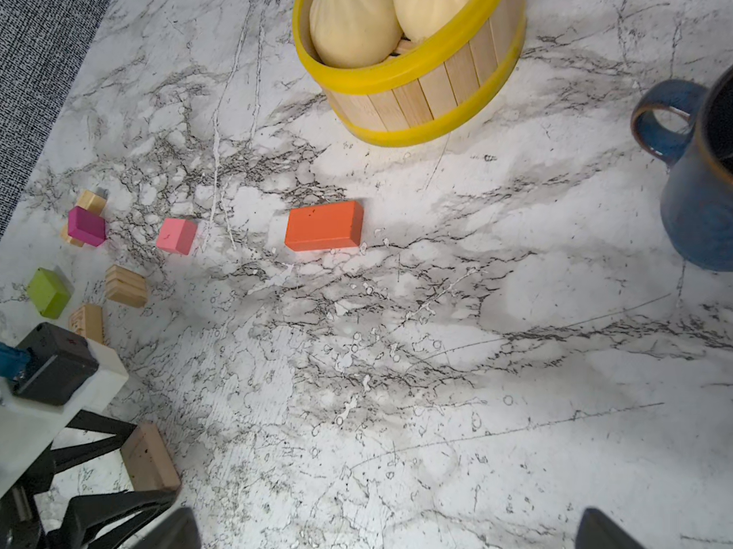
Using the usual image convention with the origin at the top-left corner, which has a smaller row index: the orange block at column 322, row 226 or the small tan block at column 146, row 456? Answer: the orange block
If the arm picks up the orange block at column 322, row 226 and sets it down on the small tan block at column 146, row 456, is its sideways motion in the image rightward? Answer: no
If the orange block at column 322, row 226 is dragged toward the small tan block at column 146, row 456, which side of the orange block at column 322, row 226 trails, left or right? Answer: right
